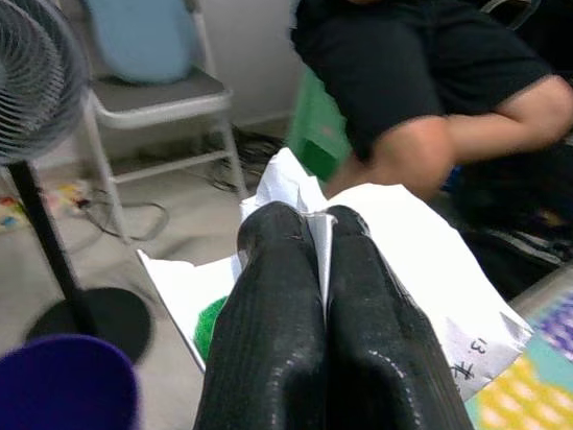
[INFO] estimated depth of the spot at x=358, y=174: 81.6 cm
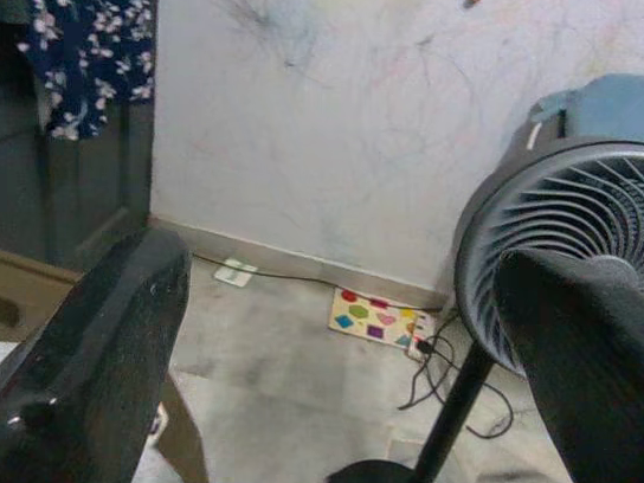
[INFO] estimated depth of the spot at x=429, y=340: 130.1 cm
